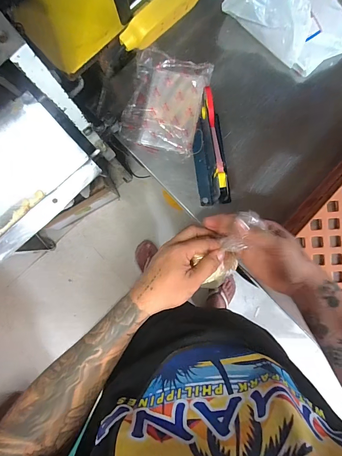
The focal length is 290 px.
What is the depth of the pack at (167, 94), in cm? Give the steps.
Endpoints: (165, 52), (140, 145)
True span ≈ 22.0 cm
Span in pixels = √((165 − 140)² + (145 − 52)²) = 96 px
Distance from the camera = focal length × true span / span in pixels = 290 × 22.0 / 96 = 66.5 cm
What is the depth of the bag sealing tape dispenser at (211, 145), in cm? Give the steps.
Endpoints: (205, 86), (222, 204)
True span ≈ 25.0 cm
Span in pixels = √((222 − 205)² + (204 − 86)²) = 119 px
Distance from the camera = focal length × true span / span in pixels = 290 × 25.0 / 119 = 60.9 cm
